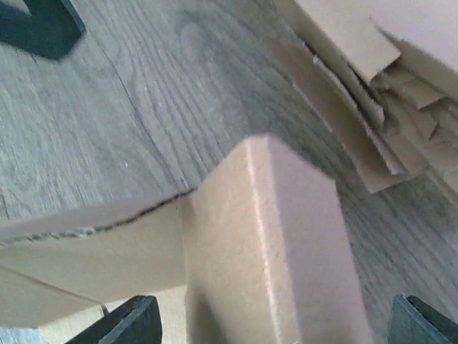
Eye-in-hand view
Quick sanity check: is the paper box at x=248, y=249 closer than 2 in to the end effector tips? Yes.
